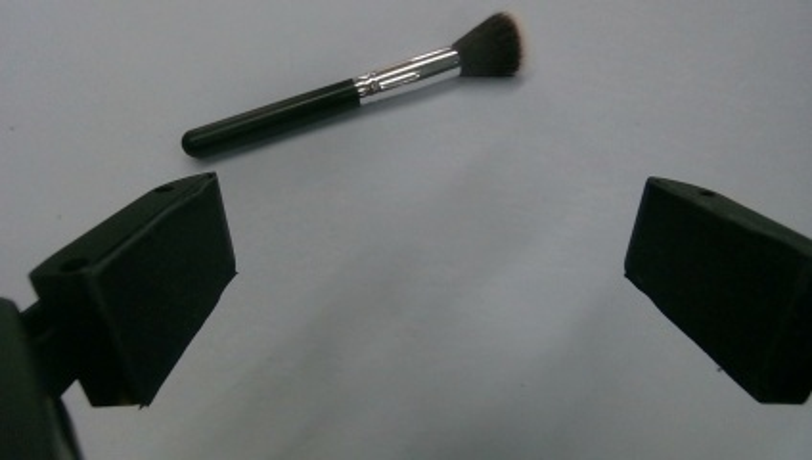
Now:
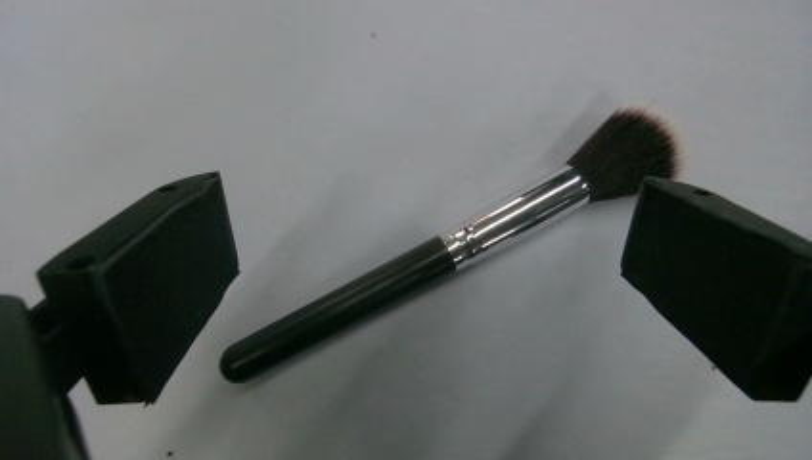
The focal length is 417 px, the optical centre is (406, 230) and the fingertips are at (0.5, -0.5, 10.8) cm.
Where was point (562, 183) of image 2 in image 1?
[442, 54]
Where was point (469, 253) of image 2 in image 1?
[370, 91]
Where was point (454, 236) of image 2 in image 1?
[361, 77]
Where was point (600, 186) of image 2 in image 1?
[472, 68]
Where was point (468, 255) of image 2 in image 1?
[369, 92]
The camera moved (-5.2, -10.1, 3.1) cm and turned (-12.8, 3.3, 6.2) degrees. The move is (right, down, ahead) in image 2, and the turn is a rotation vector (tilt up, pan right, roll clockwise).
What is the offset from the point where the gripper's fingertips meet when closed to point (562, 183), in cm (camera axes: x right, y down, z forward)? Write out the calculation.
In image 1: (442, 54)
Lens distortion: small
Corrected for the turn = (442, 54) rotated by (12.8, -3.3, -6.2) degrees = (394, -71)
Disparity in y = -71 − 183 = -254 px
Pixels from centre = -71 − 230 = -301 px
Depth = (focal length × move down − pixels from centre × move ahead) / disparity = (417 × (-10.1) − (-301) × 3.1) / (-254) = (-4211.7 − (-933.1)) / (-254) = -3278.6 / (-254) = 12.9 cm
Right of the camera = (x − centre x) × depth / focal length = (562 − 406) × 12.9 / 417 = 4.8 cm
Down from the camera = (y − centre y) × depth / focal length = (183 − 230) × 12.9 / 417 = -1.5 cm
From the fingertips = (right, down, depth) − fingertips = (4.8, -1.5, 12.9) − (0.5, -0.5, 10.8) = (4.3, -1.0, 2.1) cm
If I closed now, would that point be between the fingertips? no
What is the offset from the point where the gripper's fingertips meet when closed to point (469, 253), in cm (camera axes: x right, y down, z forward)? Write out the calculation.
In image 1: (370, 91)
Lens distortion: small
Corrected for the turn = (370, 91) rotated by (12.8, -3.3, -6.2) degrees = (318, -18)
Disparity in y = -18 − 253 = -271 px
Pixels from centre = -18 − 230 = -248 px
Depth = (focal length × move down − pixels from centre × move ahead) / disparity = (417 × (-10.1) − (-248) × 3.1) / (-271) = (-4211.7 − (-768.8)) / (-271) = -3442.9 / (-271) = 12.7 cm
Right of the camera = (x − centre x) × depth / focal length = (469 − 406) × 12.7 / 417 = 1.9 cm
Down from the camera = (y − centre y) × depth / focal length = (253 − 230) × 12.7 / 417 = 0.7 cm
From the fingertips = (right, down, depth) − fingertips = (1.9, 0.7, 12.7) − (0.5, -0.5, 10.8) = (1.4, 1.2, 1.9) cm
If I closed now, would that point be between the fingertips? maybe
